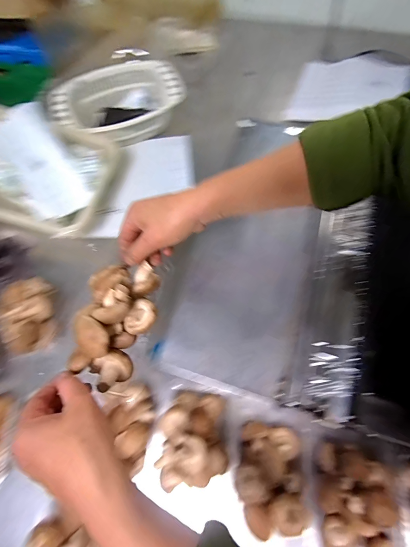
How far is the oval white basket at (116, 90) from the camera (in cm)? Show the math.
Opposite edges: (53, 124), (185, 84)
True size ≈ 36.4 cm
Size in pixels = √((185 - 53)² + (124 - 84)²) = 138 px
Focal length ≈ 270 px
Depth = focal length × true size / size in pixels = 270 × 36.4 / 138 = 71.2 cm
